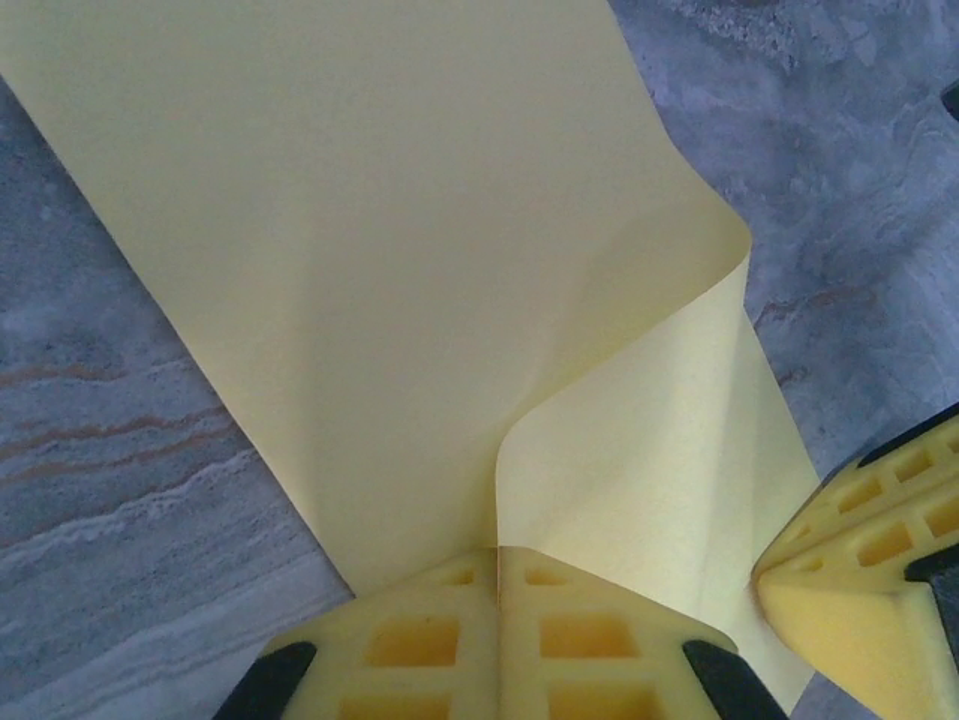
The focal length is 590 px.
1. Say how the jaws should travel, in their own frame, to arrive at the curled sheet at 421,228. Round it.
1 centimetre to the left, 5 centimetres up, 2 centimetres forward
